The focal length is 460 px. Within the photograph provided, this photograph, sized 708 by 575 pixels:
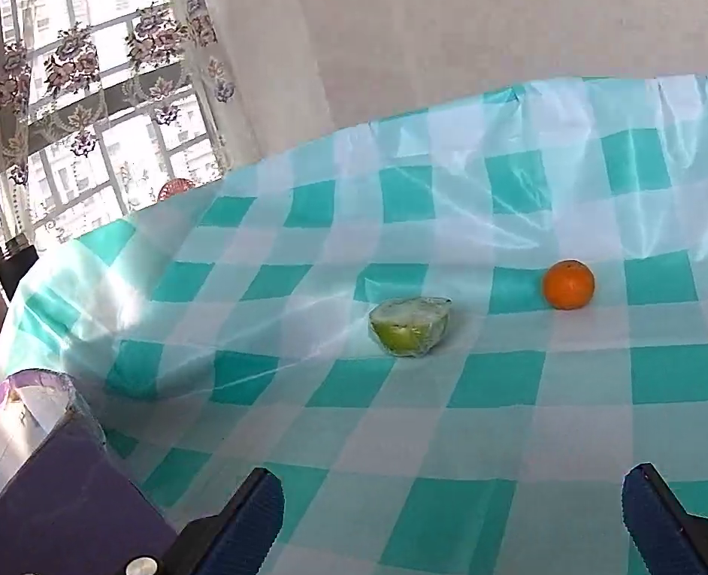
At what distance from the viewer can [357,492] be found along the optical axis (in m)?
0.237

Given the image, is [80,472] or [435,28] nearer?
[80,472]

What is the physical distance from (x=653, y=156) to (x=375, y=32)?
79.4 cm

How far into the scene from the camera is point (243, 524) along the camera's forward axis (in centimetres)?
8.9

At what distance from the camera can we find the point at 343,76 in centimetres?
90.5

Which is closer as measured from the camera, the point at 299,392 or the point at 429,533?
the point at 429,533

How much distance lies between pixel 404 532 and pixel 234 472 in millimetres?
143

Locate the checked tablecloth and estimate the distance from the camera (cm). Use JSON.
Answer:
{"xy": [603, 422], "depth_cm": 21.0}

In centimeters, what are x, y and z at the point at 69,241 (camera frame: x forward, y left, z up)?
(40.7, 29.3, 5.5)

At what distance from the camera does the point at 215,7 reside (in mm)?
1015

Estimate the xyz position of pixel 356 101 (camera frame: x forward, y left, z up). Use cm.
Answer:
(92.9, 0.9, 39.3)

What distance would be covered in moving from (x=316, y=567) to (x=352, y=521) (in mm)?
32

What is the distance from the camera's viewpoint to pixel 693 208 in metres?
0.300

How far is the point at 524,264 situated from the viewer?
1.260 ft

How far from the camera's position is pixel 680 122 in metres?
0.306

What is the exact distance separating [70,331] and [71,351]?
19mm

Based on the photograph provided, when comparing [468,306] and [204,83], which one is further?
[204,83]

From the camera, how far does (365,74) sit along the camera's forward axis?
933mm
